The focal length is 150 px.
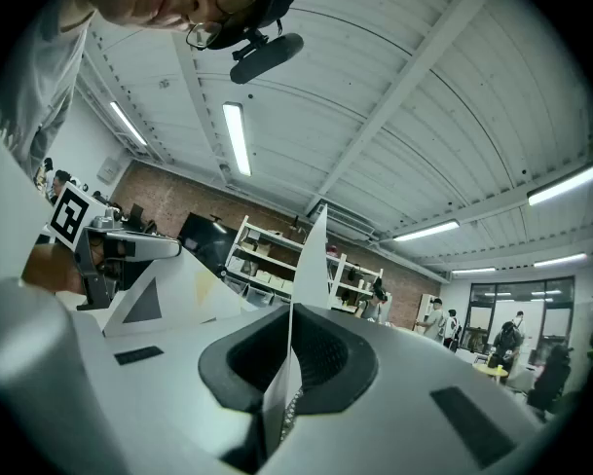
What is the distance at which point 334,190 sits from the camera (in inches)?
99.02

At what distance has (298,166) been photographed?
223.1 centimetres

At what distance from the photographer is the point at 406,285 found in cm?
382.0

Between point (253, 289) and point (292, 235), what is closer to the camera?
point (253, 289)

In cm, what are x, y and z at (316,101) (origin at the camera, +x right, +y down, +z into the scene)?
(21.6, -135.8, 115.9)

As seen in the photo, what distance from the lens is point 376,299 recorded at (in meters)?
1.986

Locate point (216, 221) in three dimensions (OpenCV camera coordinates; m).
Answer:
(-1.666, -0.332, 2.844)

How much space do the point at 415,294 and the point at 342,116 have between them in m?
5.202

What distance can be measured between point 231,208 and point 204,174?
1.248 m

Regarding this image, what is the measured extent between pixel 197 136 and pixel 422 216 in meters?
4.327

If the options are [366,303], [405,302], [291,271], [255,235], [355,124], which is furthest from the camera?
[405,302]

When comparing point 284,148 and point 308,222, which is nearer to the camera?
point 284,148

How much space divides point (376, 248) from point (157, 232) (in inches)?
215.09

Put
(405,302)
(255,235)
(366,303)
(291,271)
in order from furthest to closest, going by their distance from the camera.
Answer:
(405,302) → (291,271) → (255,235) → (366,303)

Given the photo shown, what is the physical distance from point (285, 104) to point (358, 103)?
0.762 m

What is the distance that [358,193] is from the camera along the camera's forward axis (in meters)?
2.350

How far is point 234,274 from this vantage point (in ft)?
8.227

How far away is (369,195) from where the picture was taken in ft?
7.497

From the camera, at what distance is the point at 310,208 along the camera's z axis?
3116 mm

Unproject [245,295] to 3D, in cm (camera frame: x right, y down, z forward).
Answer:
(-89.6, 103.8, 246.5)

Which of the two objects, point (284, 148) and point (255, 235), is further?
point (255, 235)

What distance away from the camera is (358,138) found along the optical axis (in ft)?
4.028

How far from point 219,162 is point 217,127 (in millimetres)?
860
